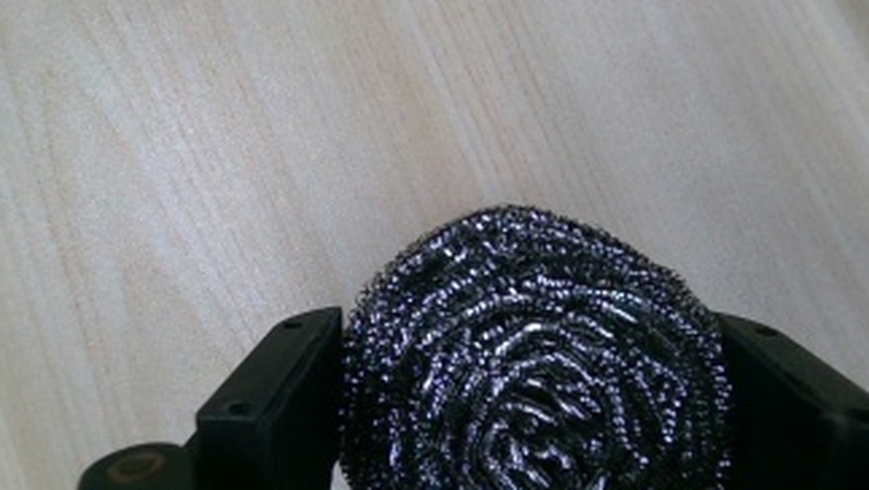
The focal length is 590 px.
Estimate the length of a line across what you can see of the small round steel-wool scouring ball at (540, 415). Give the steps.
Real size ≈ 4.8 cm
Opposite edges: (343, 415), (725, 415)
Size in the image = 725 - 343 = 382 px
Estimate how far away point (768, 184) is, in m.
0.115
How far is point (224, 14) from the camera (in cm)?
11.9
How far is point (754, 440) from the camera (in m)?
0.075
